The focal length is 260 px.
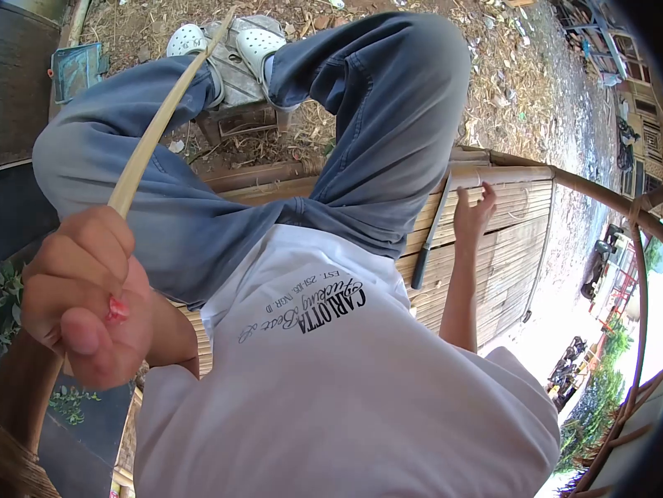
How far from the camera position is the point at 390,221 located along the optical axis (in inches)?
12.42

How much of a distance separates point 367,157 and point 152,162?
25.3 cm

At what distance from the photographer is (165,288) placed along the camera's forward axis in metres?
0.257

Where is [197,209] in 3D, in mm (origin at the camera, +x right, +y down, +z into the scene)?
(-154, -45, 265)

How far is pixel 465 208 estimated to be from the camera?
1.237ft

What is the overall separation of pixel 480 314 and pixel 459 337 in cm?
55.8

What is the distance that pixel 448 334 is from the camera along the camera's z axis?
382mm

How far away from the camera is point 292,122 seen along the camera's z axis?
97.8 centimetres

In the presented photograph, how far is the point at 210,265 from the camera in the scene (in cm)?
28.8

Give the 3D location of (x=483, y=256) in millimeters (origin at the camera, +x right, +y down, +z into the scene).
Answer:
(476, 23, 691)

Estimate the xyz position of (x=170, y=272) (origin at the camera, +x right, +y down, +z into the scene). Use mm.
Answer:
(-186, 28, 252)

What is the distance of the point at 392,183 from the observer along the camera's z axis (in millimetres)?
281

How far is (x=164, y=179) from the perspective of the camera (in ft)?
0.804

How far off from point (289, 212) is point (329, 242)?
0.066m

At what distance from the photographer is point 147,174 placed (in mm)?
226
